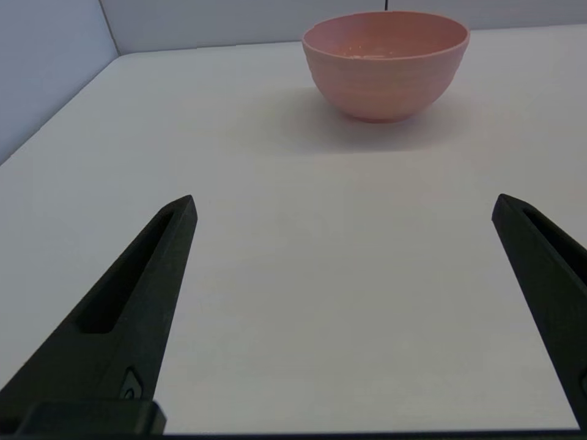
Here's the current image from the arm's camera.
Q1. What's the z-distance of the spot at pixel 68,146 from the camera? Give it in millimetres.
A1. Approximately 395 mm.

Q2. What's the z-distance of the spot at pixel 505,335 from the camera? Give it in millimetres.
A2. Approximately 194 mm.

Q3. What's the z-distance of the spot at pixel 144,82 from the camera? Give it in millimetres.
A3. Approximately 507 mm.

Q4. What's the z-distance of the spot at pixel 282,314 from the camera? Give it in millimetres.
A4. Approximately 220 mm.

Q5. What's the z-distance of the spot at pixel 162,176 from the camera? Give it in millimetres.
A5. Approximately 339 mm.

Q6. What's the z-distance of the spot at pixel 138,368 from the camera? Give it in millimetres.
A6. Approximately 79 mm.

